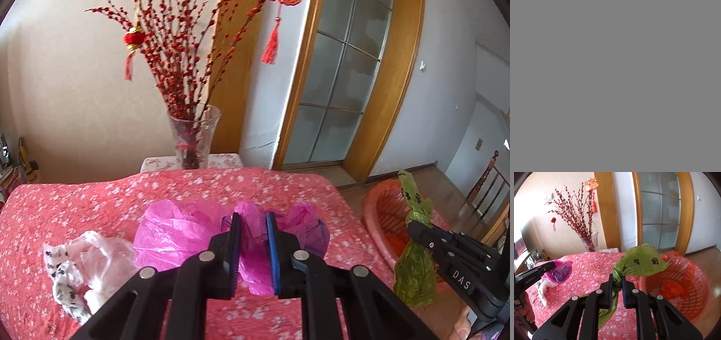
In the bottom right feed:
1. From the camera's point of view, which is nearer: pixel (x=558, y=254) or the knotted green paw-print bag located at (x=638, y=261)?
knotted green paw-print bag located at (x=638, y=261)
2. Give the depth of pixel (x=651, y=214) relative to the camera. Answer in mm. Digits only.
1007
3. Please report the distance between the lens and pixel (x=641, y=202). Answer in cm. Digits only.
64.5
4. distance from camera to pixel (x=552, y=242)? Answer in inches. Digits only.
31.1
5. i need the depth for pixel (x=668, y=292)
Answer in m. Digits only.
0.295
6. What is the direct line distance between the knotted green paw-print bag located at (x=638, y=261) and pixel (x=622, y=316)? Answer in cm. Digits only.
13.4
